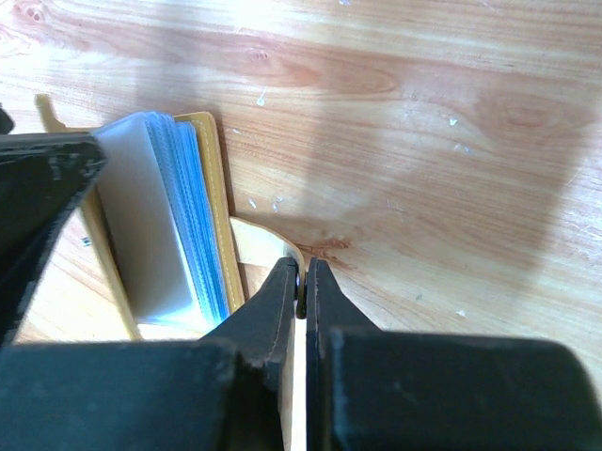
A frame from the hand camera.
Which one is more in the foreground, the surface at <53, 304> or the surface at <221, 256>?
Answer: The surface at <221, 256>
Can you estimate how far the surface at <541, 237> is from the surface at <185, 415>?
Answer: Roughly 11.4 cm
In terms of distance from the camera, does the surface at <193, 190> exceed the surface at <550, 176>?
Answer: Yes
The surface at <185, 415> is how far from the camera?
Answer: Roughly 3.0 cm
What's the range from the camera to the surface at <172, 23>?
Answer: Roughly 16.0 cm
